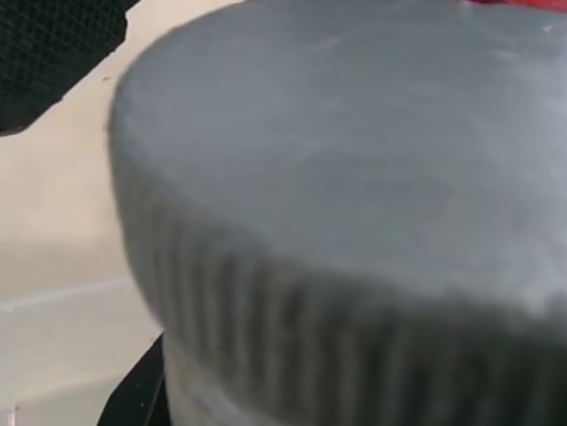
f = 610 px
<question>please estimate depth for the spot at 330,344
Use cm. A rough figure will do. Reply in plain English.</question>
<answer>Measured from the camera, the spot at 330,344 is 6 centimetres away.</answer>
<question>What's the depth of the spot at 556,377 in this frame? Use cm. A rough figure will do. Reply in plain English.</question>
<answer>From the lens, the spot at 556,377 is about 5 centimetres away.</answer>
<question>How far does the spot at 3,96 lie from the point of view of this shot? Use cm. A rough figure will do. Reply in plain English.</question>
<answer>The scene depth at the spot at 3,96 is 7 centimetres.</answer>
